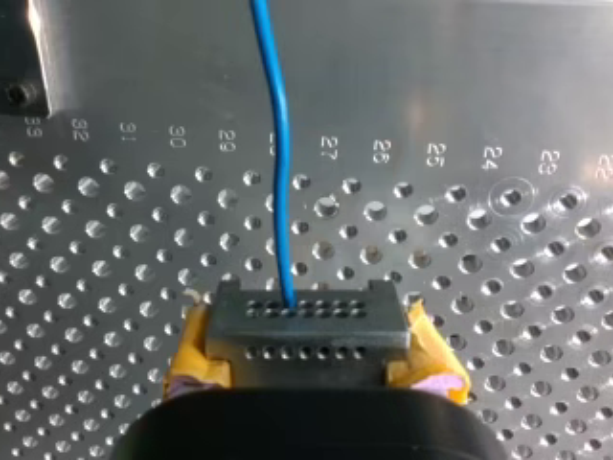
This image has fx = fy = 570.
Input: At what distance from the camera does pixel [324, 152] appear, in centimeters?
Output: 22.2cm
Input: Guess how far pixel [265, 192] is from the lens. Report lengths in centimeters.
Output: 23.3cm
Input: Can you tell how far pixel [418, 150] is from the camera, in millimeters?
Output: 217mm
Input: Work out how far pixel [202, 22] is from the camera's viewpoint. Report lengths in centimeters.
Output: 20.6cm
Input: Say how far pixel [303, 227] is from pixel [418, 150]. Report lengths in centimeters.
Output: 5.6cm
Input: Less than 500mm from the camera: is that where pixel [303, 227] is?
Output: yes
